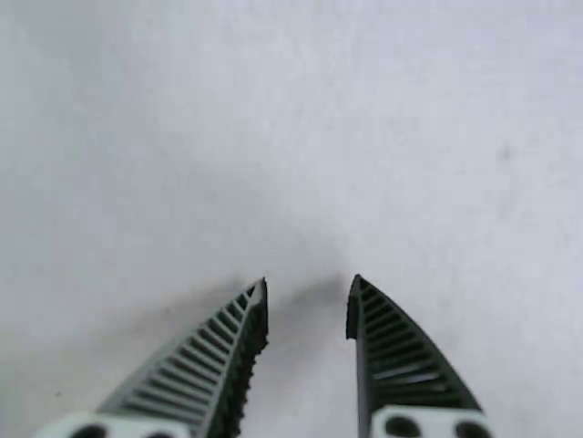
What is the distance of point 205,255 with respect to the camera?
0.425 ft

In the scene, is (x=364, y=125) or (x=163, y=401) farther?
(x=364, y=125)

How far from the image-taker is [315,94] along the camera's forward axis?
0.446 feet

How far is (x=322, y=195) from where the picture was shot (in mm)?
134

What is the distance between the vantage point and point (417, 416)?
0.073 metres

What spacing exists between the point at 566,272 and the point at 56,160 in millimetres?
169

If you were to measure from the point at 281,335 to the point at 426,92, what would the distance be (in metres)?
0.093

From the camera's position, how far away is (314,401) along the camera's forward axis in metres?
0.129

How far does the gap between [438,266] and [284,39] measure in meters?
0.090

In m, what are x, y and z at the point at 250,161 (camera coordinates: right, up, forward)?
(-0.013, 0.019, 0.133)

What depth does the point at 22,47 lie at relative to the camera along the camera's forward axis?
0.129 m

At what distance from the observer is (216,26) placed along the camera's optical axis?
13.5cm

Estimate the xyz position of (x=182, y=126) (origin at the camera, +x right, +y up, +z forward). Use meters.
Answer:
(-0.035, 0.030, 0.132)

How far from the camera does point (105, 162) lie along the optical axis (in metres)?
0.129

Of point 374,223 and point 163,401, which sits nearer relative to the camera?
point 163,401

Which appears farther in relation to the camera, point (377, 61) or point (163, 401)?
point (377, 61)

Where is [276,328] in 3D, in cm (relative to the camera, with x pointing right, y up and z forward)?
(-0.5, -3.4, 13.0)

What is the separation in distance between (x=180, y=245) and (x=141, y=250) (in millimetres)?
12

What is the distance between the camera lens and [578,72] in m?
0.144

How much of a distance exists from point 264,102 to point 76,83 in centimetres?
5.9

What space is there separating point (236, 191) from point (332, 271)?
1.59 inches
